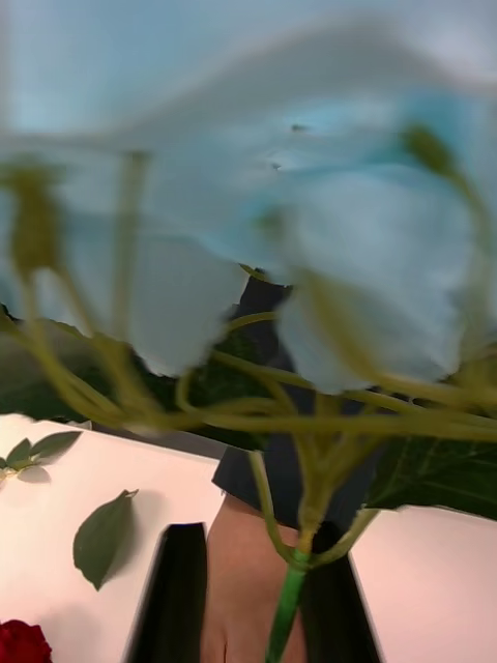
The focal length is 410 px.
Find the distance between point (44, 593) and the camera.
0.43 m
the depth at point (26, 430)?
0.64 m
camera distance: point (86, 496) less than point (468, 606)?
No
